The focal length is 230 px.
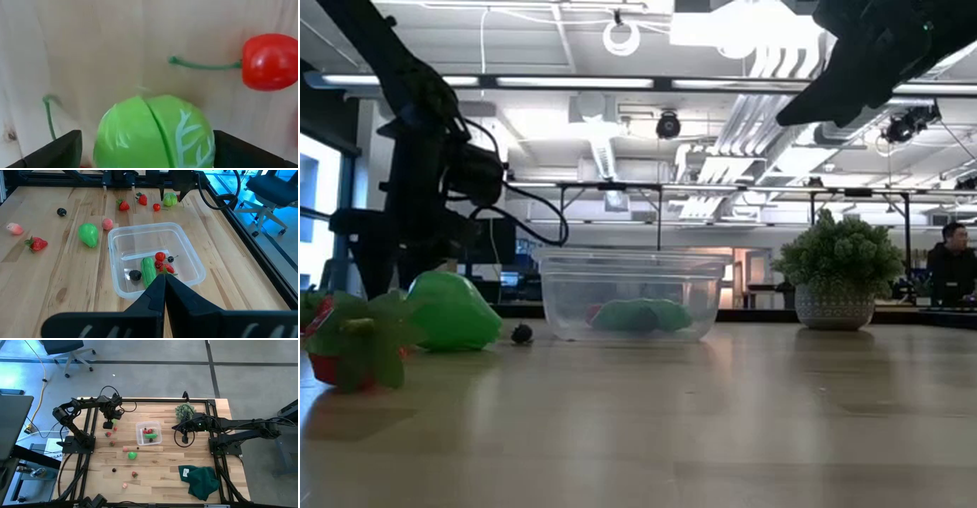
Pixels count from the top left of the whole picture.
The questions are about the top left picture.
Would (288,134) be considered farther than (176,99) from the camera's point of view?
Yes

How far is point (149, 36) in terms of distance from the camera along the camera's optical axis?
0.105 meters

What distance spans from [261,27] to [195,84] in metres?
0.038

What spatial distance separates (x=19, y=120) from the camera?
111 mm

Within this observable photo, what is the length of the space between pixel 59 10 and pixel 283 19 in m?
0.097

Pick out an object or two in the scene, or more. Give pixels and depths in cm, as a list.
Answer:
- green ball (154,148): 8.9 cm

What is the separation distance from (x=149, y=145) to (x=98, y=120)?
38mm

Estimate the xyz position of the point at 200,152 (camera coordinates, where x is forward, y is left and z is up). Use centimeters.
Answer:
(9.2, -2.0, -2.7)

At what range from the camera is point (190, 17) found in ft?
0.341

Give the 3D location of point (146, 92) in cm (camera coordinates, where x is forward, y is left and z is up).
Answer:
(11.4, 0.1, -0.4)

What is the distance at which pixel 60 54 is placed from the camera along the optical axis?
0.336 feet

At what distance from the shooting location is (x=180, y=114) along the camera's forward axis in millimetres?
95

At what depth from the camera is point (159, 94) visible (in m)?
0.115

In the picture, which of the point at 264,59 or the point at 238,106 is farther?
the point at 238,106

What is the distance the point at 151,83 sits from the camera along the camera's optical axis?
4.43 inches

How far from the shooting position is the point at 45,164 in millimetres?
66

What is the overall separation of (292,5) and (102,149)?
10.2 centimetres
